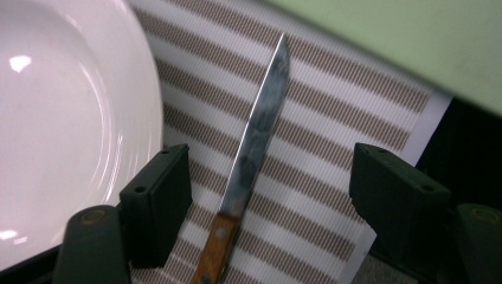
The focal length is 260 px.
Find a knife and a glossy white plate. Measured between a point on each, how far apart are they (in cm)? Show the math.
Knife: pixel (255, 134), depth ≈ 15.5 cm
Glossy white plate: pixel (64, 118), depth ≈ 16.9 cm
Gap in the image plane ≈ 12.7 cm
Depth gap = 16.9 - 15.5 = 1.4 cm
Straight-line distance = √(gap in the image plane² + depth gap²) = √(12.7² + 1.4²) = 12.8 cm
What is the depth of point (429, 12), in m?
0.145
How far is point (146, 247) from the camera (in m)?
0.069
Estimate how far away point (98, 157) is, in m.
0.164
